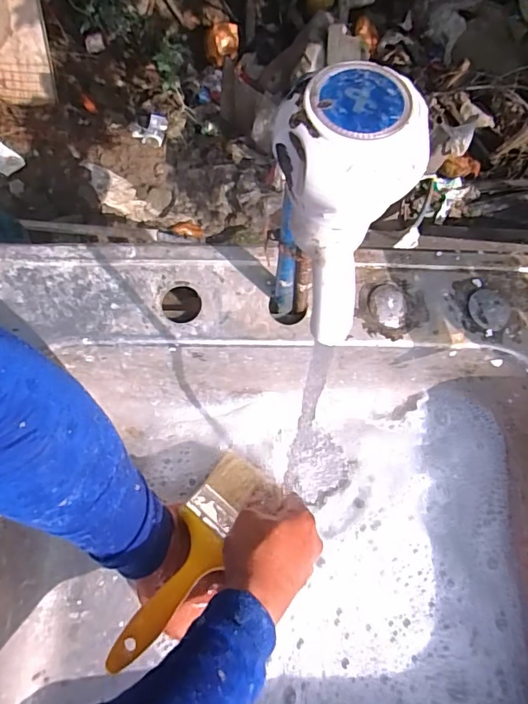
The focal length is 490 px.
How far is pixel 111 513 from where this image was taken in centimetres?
41.3

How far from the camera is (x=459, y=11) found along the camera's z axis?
208.9 cm

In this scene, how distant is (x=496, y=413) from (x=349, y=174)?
19.14 inches

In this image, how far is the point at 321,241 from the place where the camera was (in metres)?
0.19

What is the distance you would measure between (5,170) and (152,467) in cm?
118.4

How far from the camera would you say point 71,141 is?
1.43 m

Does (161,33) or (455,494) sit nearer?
(455,494)

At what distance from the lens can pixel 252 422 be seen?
1.848ft

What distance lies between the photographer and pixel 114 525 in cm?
42.1

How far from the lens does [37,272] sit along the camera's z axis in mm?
455

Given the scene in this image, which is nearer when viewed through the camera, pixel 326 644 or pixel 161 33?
pixel 326 644

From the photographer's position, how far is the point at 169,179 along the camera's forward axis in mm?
1614

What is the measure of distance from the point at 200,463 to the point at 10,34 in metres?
1.43

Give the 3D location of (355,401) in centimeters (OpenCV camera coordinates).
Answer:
(10.4, 5.4, 56.6)

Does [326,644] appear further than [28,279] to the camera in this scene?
Yes

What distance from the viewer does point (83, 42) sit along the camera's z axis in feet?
5.60

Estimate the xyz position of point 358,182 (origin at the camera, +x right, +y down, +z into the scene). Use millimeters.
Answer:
(29, -52, 146)

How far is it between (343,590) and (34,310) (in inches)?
16.27

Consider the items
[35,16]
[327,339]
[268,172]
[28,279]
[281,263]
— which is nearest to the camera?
[327,339]

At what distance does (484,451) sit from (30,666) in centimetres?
50.0

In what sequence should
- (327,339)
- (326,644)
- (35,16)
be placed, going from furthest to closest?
1. (35,16)
2. (326,644)
3. (327,339)

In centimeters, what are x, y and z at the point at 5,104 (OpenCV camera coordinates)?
(-79.6, -76.4, 142.4)

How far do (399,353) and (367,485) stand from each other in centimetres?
16.0
